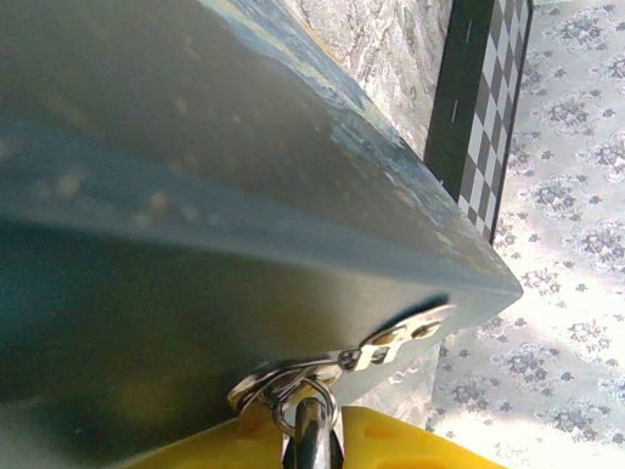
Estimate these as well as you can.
Checking point (572, 410) against point (247, 371), the farther from the camera turns out to be point (572, 410).
Point (531, 400) lies at roughly 0.573 m from the camera.
The camera sees point (251, 303) at a depth of 0.060 m.
By my estimate, point (572, 337) is 0.567 m from the camera.
From the viewpoint of this photo, point (0, 365) is 0.044 m away.
Point (590, 156) sits 0.596 m from the camera.
